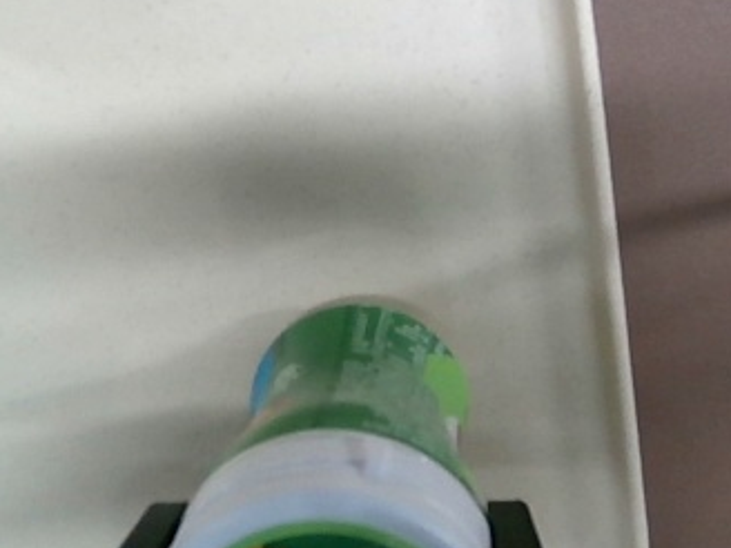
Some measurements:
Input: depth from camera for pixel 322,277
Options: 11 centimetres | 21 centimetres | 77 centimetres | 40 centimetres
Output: 21 centimetres
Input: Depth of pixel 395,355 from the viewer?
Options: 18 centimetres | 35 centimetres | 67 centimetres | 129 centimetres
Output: 18 centimetres
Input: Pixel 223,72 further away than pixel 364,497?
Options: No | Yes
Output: Yes
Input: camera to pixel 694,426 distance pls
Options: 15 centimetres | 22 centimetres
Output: 22 centimetres
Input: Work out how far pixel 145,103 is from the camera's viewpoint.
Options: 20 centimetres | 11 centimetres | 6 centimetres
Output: 20 centimetres
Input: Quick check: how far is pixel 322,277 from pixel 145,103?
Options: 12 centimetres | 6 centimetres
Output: 6 centimetres
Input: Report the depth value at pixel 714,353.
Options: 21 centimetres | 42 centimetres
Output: 21 centimetres
